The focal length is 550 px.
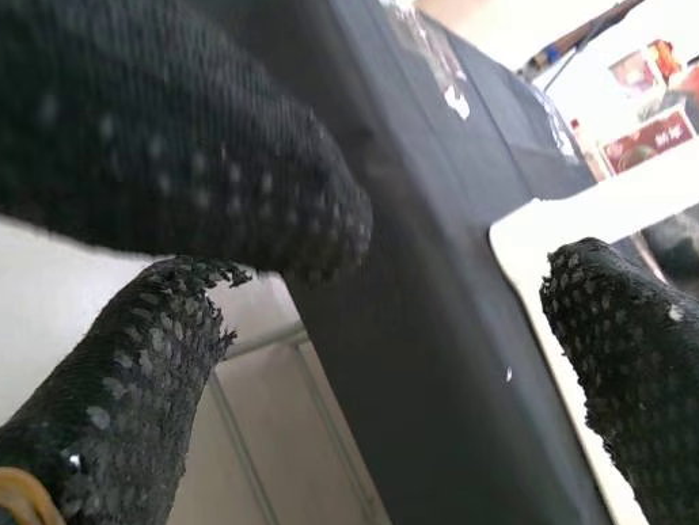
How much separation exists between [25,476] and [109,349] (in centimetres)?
1.6

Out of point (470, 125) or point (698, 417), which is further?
point (470, 125)

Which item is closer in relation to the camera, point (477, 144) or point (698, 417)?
point (698, 417)

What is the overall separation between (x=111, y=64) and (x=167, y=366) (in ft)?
0.126

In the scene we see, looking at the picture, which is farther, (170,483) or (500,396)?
(500,396)

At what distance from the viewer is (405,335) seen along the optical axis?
31.1cm

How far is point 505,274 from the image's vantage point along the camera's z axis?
34.4 centimetres

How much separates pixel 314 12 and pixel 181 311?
0.287 metres

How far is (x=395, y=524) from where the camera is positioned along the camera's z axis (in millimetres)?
327

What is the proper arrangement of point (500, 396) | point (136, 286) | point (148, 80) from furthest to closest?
1. point (500, 396)
2. point (136, 286)
3. point (148, 80)

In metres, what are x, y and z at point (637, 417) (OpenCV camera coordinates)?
(0.038, 0.020, 0.073)

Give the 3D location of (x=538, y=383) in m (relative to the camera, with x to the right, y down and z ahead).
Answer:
(0.104, 0.066, 0.304)

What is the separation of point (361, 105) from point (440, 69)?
0.167m

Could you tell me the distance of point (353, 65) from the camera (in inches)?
12.64

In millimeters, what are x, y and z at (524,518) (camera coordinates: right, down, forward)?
(89, 131, 283)

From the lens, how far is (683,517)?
0.065 meters

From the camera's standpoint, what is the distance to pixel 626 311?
76 mm

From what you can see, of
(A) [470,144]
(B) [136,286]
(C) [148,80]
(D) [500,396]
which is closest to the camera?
(C) [148,80]

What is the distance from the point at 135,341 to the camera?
0.067m

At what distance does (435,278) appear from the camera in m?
0.305

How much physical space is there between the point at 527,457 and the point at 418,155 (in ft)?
0.579

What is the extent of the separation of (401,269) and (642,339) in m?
0.238

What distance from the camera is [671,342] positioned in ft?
0.225
